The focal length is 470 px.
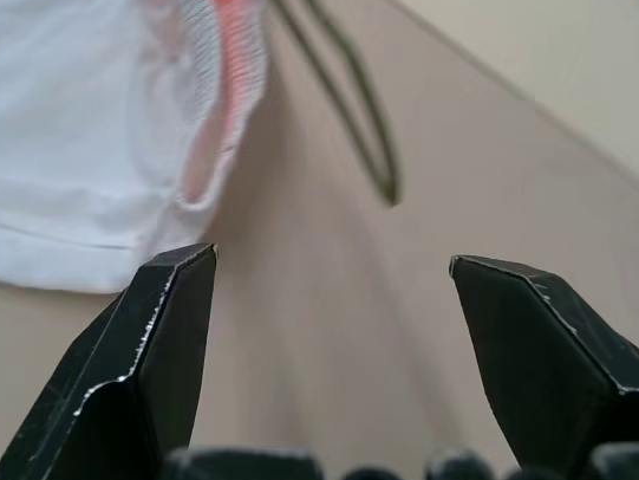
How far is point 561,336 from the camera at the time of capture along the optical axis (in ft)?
0.216

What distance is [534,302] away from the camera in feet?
0.235

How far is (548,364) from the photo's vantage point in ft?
0.224

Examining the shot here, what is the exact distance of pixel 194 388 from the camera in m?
0.077

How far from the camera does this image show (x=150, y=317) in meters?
0.064

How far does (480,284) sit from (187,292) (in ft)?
0.180

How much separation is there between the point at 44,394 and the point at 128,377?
1.1 centimetres

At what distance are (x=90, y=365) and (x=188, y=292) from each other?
0.068 feet

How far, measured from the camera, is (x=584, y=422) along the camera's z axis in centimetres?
6.3

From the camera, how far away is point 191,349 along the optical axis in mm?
77

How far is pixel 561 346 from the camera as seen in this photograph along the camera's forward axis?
0.216 ft

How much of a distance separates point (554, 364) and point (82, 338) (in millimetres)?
66

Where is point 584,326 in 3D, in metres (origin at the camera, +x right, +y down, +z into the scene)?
(0.037, 0.012, 0.066)

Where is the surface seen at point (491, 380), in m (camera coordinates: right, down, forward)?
(0.031, 0.025, 0.086)

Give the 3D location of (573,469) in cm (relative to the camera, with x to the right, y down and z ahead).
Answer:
(3.5, 3.1, 6.5)

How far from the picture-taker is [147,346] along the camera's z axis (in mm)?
60
